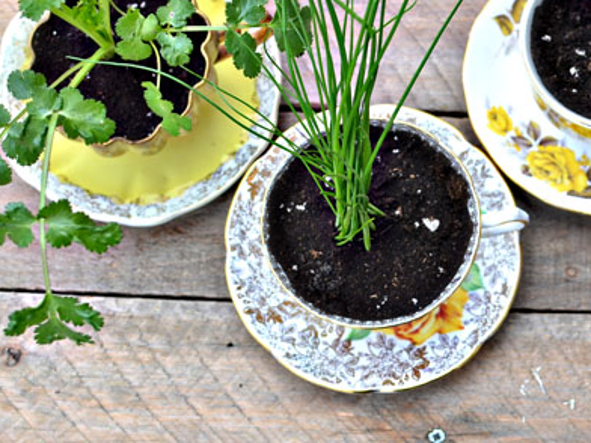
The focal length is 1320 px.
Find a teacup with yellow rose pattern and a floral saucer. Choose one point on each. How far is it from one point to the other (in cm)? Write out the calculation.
Teacup with yellow rose pattern: pixel (542, 92), depth ≈ 60.1 cm
Floral saucer: pixel (386, 345), depth ≈ 62.5 cm
Gap in the image plane ≈ 13.9 cm
Depth gap = 62.5 - 60.1 = 2.4 cm
Straight-line distance = √(gap in the image plane² + depth gap²) = √(13.9² + 2.4²) = 14.1 cm
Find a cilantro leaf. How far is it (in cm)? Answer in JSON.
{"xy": [77, 228], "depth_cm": 52.5}
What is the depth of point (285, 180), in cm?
56.7
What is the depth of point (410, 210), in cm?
56.6
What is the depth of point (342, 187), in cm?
53.7
